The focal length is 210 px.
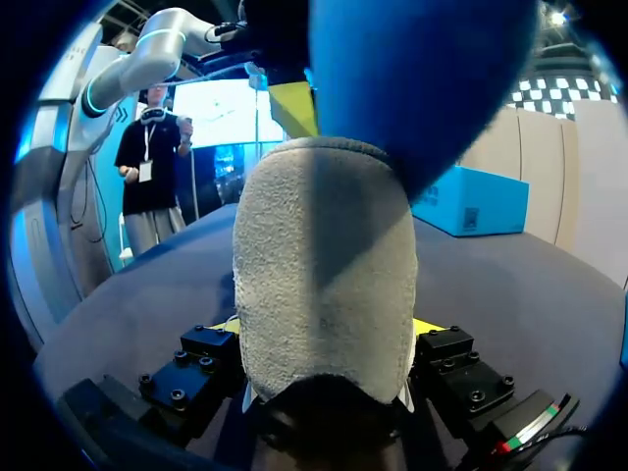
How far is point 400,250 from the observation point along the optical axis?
0.061 m

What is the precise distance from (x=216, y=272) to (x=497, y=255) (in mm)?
442

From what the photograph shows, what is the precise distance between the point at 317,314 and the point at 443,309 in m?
0.163

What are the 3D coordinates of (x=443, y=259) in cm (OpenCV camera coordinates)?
(16.8, 2.6, 26.8)

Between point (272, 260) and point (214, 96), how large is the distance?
1977 millimetres

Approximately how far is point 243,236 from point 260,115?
192.5 centimetres

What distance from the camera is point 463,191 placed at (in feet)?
1.081

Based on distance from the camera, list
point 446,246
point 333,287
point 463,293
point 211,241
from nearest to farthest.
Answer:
point 333,287 → point 463,293 → point 446,246 → point 211,241

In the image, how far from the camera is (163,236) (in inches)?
37.41

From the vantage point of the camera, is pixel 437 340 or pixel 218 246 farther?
pixel 218 246

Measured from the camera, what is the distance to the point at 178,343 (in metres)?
0.121

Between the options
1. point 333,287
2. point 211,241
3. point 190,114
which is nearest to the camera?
point 333,287

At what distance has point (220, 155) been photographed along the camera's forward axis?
180.4 centimetres

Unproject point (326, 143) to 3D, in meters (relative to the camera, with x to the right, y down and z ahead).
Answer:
(-0.001, -0.031, 0.060)

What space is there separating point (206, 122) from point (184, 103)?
0.996 ft

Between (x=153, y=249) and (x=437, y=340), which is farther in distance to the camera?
(x=153, y=249)

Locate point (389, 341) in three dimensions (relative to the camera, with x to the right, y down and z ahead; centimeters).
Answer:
(1.9, 3.1, 5.7)

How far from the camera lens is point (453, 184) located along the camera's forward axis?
13.66 inches

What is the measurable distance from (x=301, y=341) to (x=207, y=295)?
18.7 cm

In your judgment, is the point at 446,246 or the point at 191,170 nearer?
the point at 446,246

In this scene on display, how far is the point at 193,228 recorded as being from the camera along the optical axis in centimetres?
46.6

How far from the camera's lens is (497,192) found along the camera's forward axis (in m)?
0.335

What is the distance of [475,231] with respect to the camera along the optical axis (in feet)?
1.178
